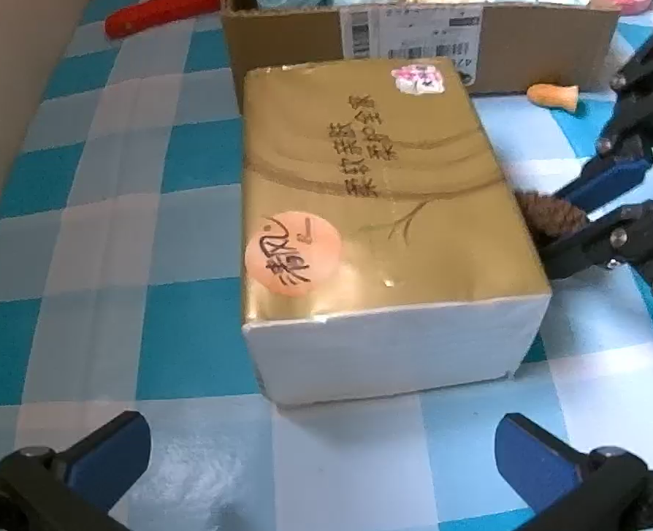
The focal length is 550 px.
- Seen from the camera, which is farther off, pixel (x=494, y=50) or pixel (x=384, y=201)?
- Pixel (x=494, y=50)
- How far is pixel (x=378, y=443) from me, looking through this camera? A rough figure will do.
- 0.19 metres
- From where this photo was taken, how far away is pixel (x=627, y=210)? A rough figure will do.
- 0.16 metres
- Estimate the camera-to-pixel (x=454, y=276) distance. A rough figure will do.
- 0.16 metres
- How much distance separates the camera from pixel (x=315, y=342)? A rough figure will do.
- 0.16 metres
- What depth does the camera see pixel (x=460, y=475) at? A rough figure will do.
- 0.18 metres
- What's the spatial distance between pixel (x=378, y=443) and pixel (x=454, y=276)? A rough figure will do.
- 0.07 metres
